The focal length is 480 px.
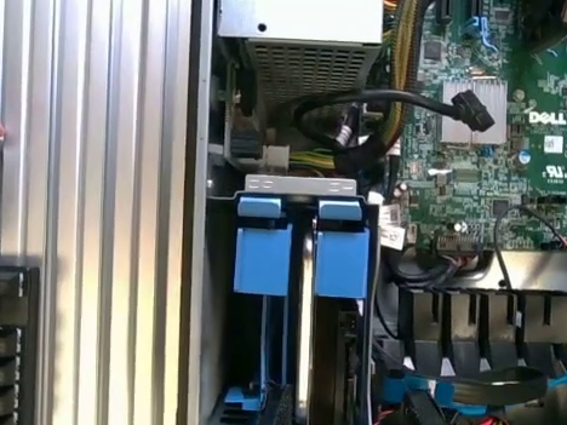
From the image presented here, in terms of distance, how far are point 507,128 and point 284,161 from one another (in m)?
0.18

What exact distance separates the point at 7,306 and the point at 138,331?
0.09m

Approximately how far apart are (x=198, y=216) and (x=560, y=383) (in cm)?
17.5

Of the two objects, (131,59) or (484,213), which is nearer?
(484,213)

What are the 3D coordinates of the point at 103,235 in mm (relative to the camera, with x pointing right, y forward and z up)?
(-132, 356, -17)

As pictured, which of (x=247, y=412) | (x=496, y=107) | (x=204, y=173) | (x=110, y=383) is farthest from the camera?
(x=110, y=383)

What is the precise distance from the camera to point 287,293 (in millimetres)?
205

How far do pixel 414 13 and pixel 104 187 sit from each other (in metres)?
0.24

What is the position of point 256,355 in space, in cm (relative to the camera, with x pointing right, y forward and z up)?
(-1.3, 22.9, -6.9)

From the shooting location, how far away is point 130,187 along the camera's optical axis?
357mm

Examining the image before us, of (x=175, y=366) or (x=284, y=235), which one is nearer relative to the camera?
(x=284, y=235)

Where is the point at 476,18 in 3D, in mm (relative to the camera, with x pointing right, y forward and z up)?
(128, 311, 128)

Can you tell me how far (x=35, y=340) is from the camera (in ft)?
1.14

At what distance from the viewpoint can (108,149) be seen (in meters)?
0.36

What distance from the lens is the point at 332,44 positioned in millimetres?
183

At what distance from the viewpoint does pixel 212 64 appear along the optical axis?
182 millimetres

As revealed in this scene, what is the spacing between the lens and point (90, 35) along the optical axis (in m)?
0.36

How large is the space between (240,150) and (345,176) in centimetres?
9.6

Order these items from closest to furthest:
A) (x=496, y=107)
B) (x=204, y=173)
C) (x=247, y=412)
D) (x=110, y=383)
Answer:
(x=204, y=173), (x=247, y=412), (x=496, y=107), (x=110, y=383)

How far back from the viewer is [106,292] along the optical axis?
35.6 centimetres

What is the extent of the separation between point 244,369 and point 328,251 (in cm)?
8.7

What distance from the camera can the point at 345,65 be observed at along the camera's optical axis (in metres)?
0.21

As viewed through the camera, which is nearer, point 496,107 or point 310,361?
point 310,361
